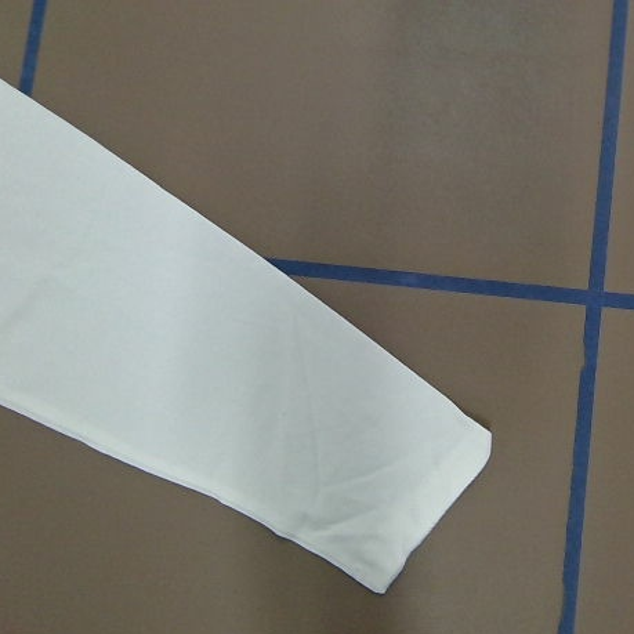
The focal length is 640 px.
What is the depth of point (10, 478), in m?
0.422
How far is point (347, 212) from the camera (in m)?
0.423
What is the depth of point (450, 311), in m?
0.414
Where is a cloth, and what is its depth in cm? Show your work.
Location: (108, 317)
Opposite edges: (89, 443), (227, 235)
Size in the image = sqrt((227 - 89)^2 + (443 - 235)^2) = 250 px
True size ≈ 16.5 cm
Depth = focal length * true size / size in the image = 640 * 16.5 / 250 = 42.2 cm
